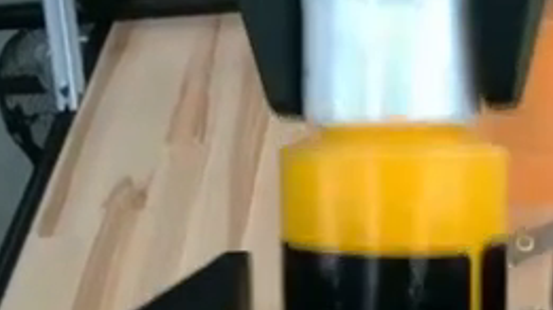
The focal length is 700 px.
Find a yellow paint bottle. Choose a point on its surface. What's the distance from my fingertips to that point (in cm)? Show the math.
Where the fingertips would meet: at (418, 286), depth ≈ 10.9 cm
Yellow paint bottle: at (390, 181), depth ≈ 8.9 cm
Ahead = object depth - fingertip depth = 8.9 - 10.9 = -2.0 cm
Right of the fingertips ≈ -0.6 cm
Down from the fingertips ≈ -1.7 cm
Distance = √(ahead² + right² + down²) = √((-2.0)² + (-0.6)² + (-1.7)²) = 2.7 cm
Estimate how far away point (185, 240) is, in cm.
52.6
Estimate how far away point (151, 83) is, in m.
0.629
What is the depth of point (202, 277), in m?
0.093
